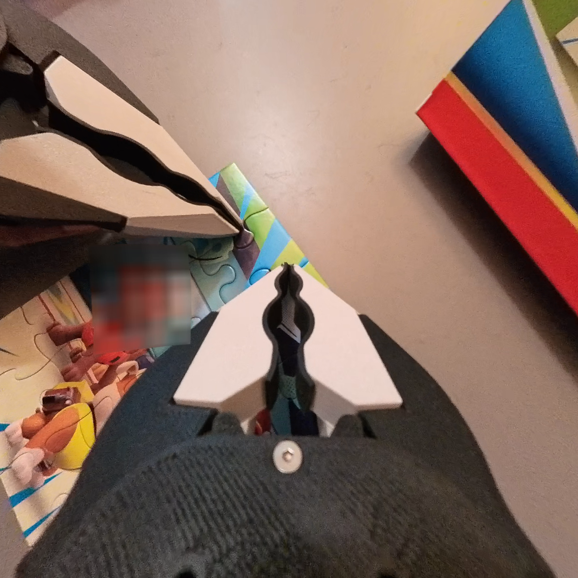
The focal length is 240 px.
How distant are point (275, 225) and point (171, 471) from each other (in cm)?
14.0

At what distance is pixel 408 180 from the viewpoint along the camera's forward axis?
0.527 ft

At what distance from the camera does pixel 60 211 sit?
0.093m

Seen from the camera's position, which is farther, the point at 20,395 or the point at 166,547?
the point at 20,395

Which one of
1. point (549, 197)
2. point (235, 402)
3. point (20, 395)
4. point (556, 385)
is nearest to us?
point (235, 402)

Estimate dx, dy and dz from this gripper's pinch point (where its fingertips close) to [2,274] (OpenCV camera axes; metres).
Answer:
(-0.201, 0.004, 0.018)

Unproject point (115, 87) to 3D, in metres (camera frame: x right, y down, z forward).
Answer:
(-0.082, -0.095, 0.114)

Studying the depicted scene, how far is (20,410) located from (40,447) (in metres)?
0.028

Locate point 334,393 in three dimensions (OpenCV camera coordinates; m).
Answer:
(0.012, 0.028, 0.066)

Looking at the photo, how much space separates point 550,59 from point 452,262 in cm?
9.4

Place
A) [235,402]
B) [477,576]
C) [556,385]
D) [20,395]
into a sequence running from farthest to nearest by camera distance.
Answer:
[20,395] > [556,385] > [235,402] > [477,576]

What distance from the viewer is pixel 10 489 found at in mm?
148

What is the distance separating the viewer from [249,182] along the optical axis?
0.552 feet

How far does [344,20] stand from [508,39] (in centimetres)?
13.0

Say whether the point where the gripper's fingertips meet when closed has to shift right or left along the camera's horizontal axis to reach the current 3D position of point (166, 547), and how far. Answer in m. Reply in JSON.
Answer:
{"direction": "left", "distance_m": 0.020}

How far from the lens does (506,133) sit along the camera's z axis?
4.61 inches

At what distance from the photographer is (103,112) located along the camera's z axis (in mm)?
108

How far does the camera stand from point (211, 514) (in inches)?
1.67

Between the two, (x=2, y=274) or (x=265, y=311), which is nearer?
(x=265, y=311)

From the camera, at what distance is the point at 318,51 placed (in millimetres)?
180

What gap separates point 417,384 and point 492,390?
0.110 m

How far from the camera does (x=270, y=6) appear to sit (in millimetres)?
189

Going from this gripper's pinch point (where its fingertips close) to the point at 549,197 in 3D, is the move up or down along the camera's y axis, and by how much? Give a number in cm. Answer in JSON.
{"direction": "up", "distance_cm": 2.8}

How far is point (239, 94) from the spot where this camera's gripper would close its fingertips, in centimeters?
13.7

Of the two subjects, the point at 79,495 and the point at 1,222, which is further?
the point at 1,222

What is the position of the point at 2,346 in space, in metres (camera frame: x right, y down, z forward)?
(-0.191, 0.038, 0.162)

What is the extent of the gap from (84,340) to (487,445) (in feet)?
0.822
